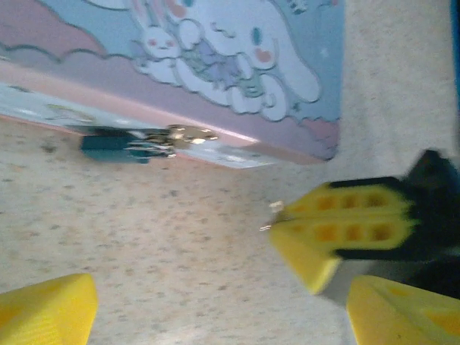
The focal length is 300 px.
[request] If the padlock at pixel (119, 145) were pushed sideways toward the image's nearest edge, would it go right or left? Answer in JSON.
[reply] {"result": "left"}
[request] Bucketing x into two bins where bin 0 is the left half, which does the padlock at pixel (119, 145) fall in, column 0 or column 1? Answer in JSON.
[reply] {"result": "column 0"}
